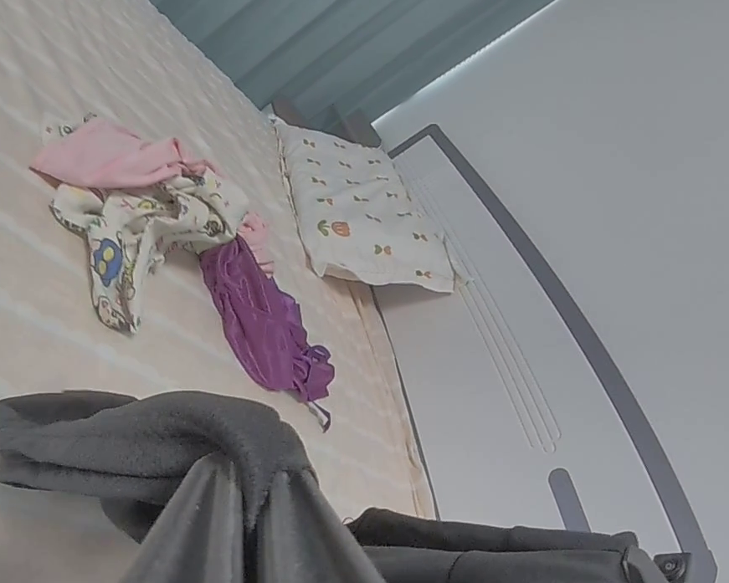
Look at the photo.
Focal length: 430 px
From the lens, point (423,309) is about 1.1 metres away.
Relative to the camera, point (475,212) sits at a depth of 1.2 metres.
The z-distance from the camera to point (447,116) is 1.6 metres.
